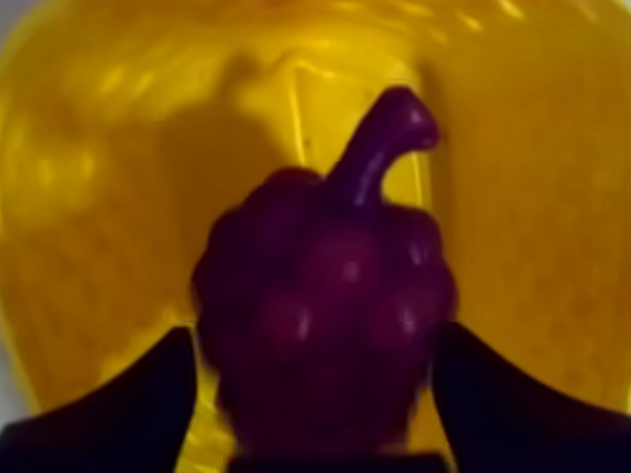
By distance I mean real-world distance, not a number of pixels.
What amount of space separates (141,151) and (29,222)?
77 millimetres

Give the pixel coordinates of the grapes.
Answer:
(321, 296)

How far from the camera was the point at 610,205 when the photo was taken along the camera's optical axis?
0.412 feet

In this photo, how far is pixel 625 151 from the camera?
115 mm

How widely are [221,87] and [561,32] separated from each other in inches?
5.59

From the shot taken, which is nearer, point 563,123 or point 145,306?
point 563,123

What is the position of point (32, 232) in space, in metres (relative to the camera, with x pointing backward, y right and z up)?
(-0.136, -0.090, 0.002)

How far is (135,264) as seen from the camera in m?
0.198

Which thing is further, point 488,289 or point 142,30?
point 488,289

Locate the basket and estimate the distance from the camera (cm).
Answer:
(95, 189), 17.2 cm

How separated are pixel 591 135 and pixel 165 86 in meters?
0.166

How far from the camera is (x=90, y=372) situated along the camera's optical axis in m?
0.160

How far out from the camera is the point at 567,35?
0.119 m

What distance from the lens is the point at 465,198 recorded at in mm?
212

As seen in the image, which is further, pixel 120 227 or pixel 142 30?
pixel 120 227

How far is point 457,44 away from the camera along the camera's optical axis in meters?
0.174

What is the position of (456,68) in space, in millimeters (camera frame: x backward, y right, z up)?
(-187, 58, 69)

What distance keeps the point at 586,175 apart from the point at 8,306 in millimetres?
179

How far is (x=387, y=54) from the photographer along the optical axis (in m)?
0.202
